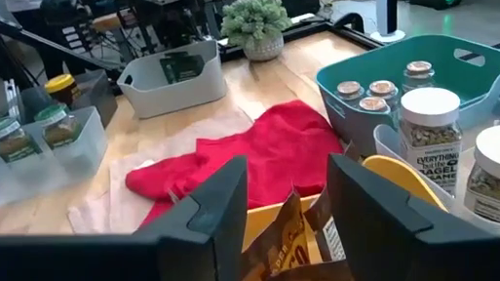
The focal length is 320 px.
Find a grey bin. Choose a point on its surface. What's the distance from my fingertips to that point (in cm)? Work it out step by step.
Where the fingertips would meet: pixel (286, 170), depth ~ 10.9 cm
Grey bin: pixel (173, 96), depth ~ 59.8 cm
Ahead = object depth - fingertip depth = 59.8 - 10.9 = 48.9 cm
Right of the fingertips ~ -16.5 cm
Down from the fingertips ~ -5.7 cm
Straight-line distance = sqrt(ahead**2 + right**2 + down**2) = sqrt(48.9**2 + (-16.5)**2 + (-5.7)**2) = 51.9 cm
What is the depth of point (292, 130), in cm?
41.4
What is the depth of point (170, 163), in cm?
43.9
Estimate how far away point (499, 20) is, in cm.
276.3
